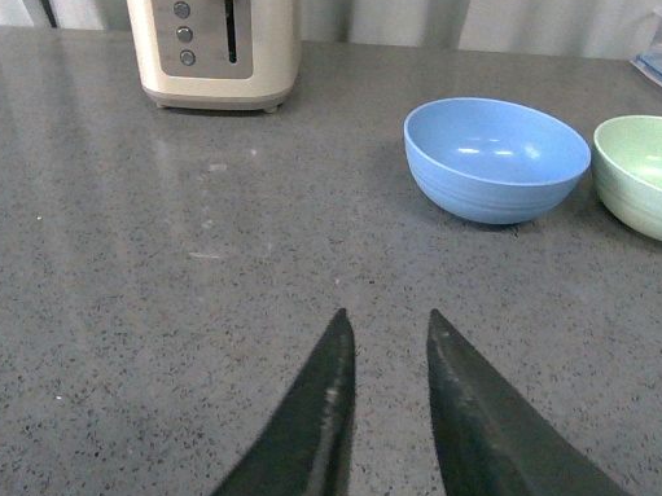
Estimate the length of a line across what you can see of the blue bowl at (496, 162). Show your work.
Actual size: about 12.3 cm
Opposite edges: (408, 161), (590, 161)
Size in pixels = 590 - 408 = 182 px
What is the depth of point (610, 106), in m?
0.58
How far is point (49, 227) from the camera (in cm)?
35.9
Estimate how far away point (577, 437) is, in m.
0.24
